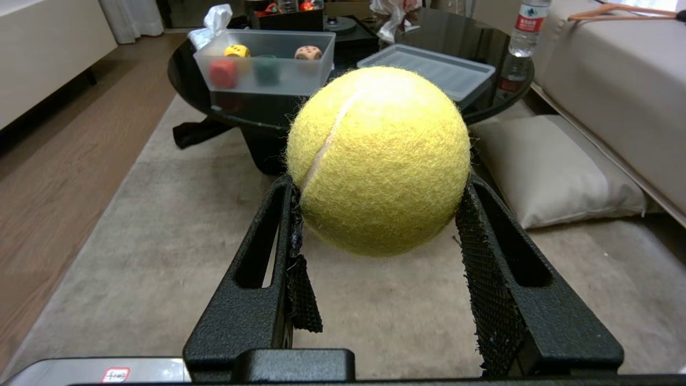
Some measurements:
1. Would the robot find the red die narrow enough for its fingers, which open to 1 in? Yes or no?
No
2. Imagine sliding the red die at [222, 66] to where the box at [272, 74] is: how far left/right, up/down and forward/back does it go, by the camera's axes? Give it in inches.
3.9 right / 0.7 down / 0.2 back
